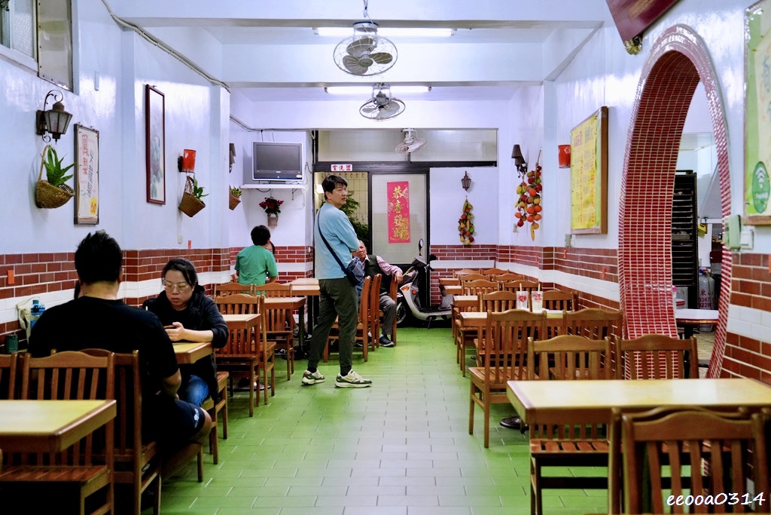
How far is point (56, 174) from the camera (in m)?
5.139
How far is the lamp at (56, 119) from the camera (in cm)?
508.0
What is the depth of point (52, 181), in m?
5.139
